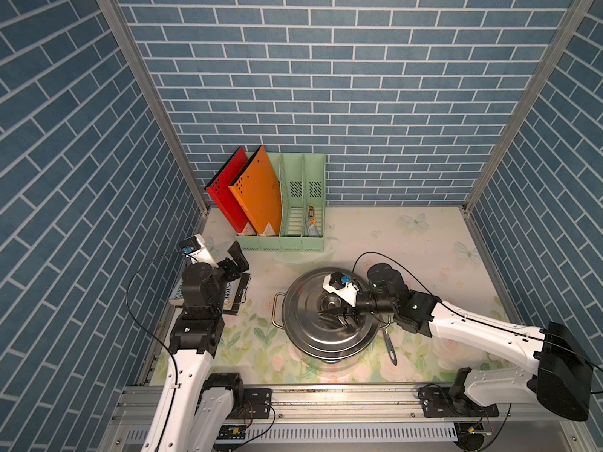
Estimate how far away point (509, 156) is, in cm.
101.0
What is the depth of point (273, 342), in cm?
85.3
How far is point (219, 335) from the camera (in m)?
0.55
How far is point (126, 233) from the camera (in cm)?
77.7
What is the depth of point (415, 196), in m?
1.24
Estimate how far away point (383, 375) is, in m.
0.80
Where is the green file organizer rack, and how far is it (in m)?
(303, 214), 1.163 m
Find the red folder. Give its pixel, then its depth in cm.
(219, 189), 88.7 cm
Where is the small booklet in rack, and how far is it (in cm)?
(312, 231), 111.9 cm
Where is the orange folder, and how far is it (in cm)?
(255, 190), 91.7 cm
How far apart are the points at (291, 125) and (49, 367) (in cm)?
88.1
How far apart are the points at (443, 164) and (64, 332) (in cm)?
124.3
